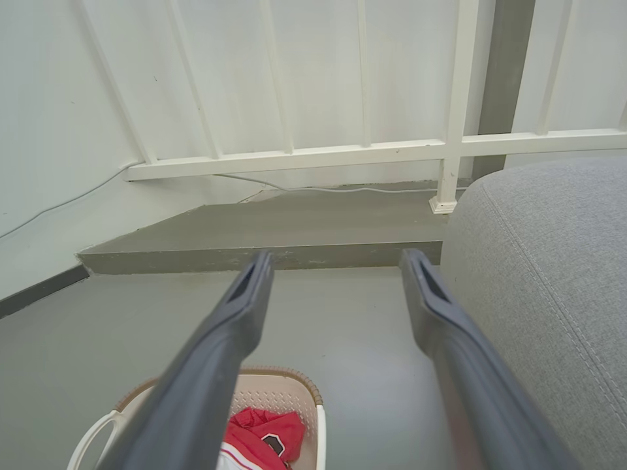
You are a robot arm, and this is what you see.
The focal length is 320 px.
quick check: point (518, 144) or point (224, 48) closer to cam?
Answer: Point (518, 144).
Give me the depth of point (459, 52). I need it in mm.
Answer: 628 millimetres.
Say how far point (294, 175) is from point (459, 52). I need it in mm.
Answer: 566 millimetres.
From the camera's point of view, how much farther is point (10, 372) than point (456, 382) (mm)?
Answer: 599 millimetres.
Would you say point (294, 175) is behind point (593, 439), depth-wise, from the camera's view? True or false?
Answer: True.
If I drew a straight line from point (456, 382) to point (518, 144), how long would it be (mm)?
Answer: 812 millimetres.
